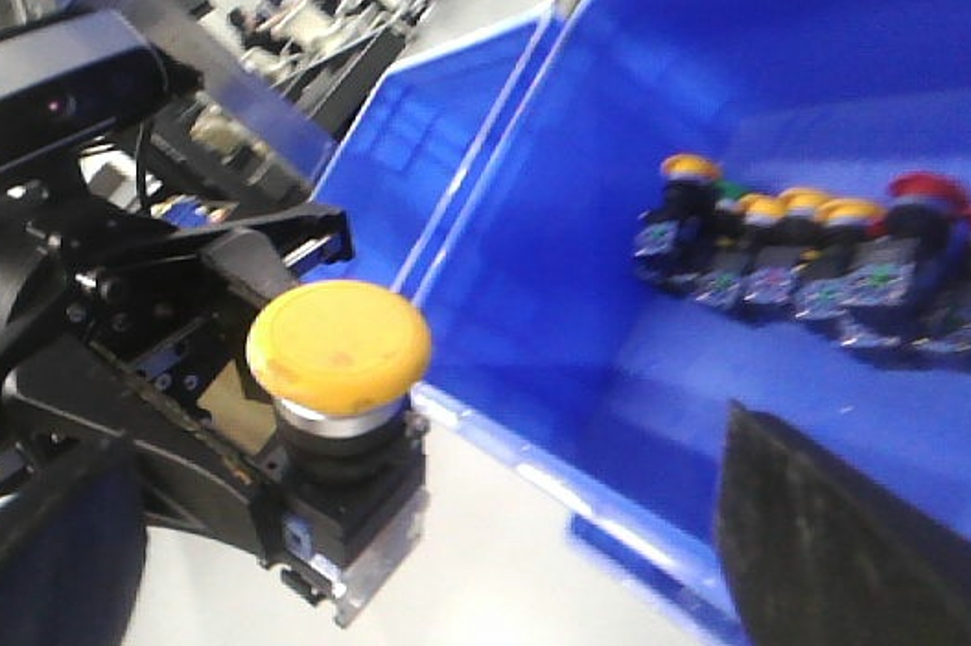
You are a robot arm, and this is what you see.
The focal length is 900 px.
Operator: The yellow button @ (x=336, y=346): which way does the blue bin @ (x=811, y=41) have to move to get there, right or left?
Options: right | left
Robot: left
Operator: Looking at the gripper camera image, is the yellow button narrower than 7 centimetres?
Options: No | Yes
Robot: Yes
Operator: If the gripper picked up the yellow button, would it bring it closer to the camera or farther from the camera to place it at the blue bin @ (x=811, y=41)?
Options: closer | farther
Robot: farther
Operator: Tell me whether the yellow button needs to go down or up in the image to reach the blue bin @ (x=811, y=41).
Options: down | up
Robot: up
